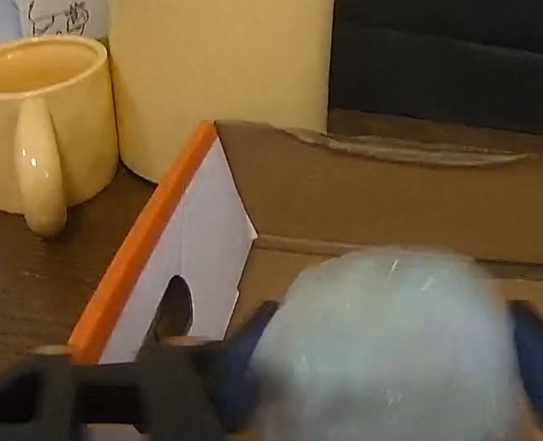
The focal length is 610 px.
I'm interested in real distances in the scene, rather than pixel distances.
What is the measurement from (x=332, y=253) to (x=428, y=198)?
58 millimetres

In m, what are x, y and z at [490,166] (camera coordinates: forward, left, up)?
(0.270, -0.101, 0.025)

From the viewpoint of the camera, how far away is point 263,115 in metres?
0.345

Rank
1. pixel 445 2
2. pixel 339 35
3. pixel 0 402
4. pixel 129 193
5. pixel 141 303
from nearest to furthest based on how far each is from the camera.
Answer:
pixel 0 402
pixel 141 303
pixel 129 193
pixel 445 2
pixel 339 35

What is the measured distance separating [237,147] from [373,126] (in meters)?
0.186

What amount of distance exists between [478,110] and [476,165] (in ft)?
0.619

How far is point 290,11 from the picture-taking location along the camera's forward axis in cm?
32.0

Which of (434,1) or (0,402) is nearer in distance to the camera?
(0,402)

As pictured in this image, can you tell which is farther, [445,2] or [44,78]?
[445,2]

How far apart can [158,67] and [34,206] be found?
10.2cm

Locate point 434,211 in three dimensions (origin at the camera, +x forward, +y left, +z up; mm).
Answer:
(290, -79, 4)

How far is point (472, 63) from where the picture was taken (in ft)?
1.378

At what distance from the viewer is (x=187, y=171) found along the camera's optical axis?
251 millimetres

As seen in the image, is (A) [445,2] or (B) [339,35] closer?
(A) [445,2]

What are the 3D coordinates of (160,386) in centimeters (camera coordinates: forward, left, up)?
(9.1, 1.8, -2.6)

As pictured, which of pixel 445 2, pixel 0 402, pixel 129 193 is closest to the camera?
pixel 0 402

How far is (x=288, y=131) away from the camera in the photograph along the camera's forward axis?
28.1cm

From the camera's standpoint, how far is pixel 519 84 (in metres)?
0.418

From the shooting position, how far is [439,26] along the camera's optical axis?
0.416 meters

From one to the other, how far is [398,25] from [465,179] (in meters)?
0.194

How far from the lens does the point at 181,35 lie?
31.2 cm

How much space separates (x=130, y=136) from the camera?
1.190ft

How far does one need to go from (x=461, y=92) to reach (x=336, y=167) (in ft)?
0.654
